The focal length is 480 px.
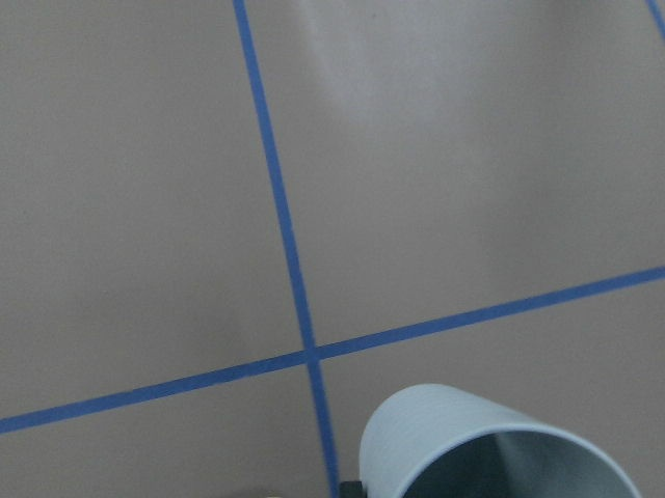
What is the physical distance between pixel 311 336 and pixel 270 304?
0.04 m

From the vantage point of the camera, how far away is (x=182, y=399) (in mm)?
348

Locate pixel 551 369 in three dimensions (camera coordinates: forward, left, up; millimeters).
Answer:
(373, -169, -91)

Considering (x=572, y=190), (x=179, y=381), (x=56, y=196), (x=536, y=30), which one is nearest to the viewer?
(x=179, y=381)

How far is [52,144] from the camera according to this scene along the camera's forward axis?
0.39 m

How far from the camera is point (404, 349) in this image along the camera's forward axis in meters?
0.37

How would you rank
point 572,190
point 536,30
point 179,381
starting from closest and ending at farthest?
1. point 179,381
2. point 572,190
3. point 536,30

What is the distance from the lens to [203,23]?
0.43 m

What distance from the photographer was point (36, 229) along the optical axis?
14.64 inches

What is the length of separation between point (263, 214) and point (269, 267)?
0.04 m

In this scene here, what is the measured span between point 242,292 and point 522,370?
0.732 ft

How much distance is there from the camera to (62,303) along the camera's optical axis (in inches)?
14.14

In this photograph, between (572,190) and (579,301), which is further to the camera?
(572,190)

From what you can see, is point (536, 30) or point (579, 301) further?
point (536, 30)

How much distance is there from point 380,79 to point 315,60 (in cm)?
6.0

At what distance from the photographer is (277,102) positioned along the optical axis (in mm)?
415

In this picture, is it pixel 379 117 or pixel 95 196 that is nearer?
pixel 95 196

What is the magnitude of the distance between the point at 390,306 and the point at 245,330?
0.11 metres

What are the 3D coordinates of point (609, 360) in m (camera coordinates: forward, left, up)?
(0.378, -0.217, -0.085)

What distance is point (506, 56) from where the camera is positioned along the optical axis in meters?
0.44

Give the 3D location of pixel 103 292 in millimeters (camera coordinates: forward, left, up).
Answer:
(364, 173, -30)

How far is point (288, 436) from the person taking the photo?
347mm

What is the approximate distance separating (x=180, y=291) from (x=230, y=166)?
0.357 feet
